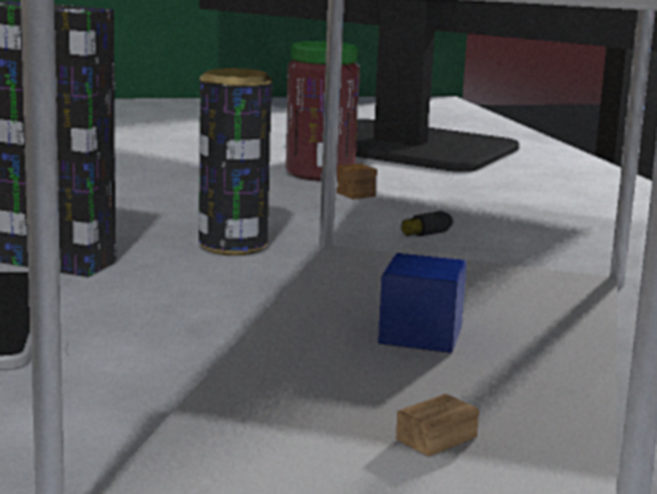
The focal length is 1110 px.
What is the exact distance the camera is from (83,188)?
29.47 inches

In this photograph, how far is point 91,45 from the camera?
2.383 ft

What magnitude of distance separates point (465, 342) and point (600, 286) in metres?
0.157

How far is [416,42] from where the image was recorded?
1.166m

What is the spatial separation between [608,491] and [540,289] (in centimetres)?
27.6

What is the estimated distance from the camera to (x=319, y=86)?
3.380ft

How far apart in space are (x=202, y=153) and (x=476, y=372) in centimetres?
29.5

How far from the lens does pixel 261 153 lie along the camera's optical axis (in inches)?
31.90

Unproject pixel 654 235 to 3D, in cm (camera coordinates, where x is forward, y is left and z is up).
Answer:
(34.5, -10.2, 0.3)

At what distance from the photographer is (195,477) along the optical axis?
0.497 metres

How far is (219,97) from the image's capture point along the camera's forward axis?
790 millimetres

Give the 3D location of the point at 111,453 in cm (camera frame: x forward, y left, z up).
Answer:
(52.7, 10.2, -9.7)

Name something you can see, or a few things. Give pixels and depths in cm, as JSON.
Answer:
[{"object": "jar", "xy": [311, 108], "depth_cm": 103.8}, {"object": "cube", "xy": [356, 181], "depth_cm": 99.8}, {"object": "box", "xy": [75, 135], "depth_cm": 74.0}, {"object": "can", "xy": [234, 161], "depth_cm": 80.2}]

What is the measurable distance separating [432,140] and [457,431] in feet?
2.386

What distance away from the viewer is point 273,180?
1.062m

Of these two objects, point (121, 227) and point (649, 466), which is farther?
point (121, 227)
